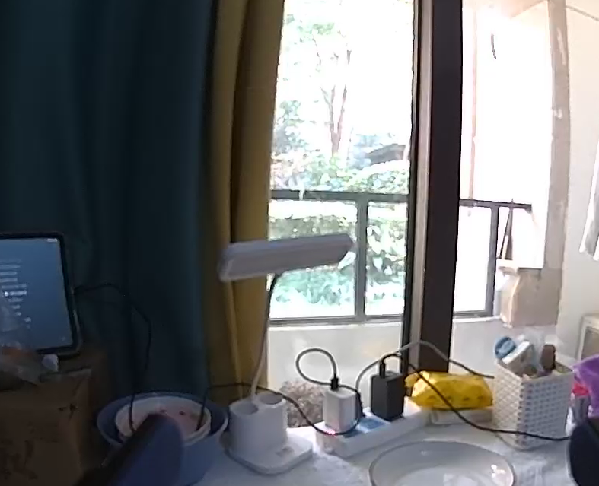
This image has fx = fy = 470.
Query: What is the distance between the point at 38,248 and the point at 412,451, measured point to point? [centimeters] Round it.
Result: 59 centimeters
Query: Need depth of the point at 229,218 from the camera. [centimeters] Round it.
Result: 59 centimeters
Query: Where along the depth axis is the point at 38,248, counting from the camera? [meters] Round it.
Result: 0.60 meters
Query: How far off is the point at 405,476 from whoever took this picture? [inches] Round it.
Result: 21 inches
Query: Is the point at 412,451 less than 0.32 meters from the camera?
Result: nope
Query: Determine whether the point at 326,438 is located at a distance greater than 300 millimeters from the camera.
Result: yep
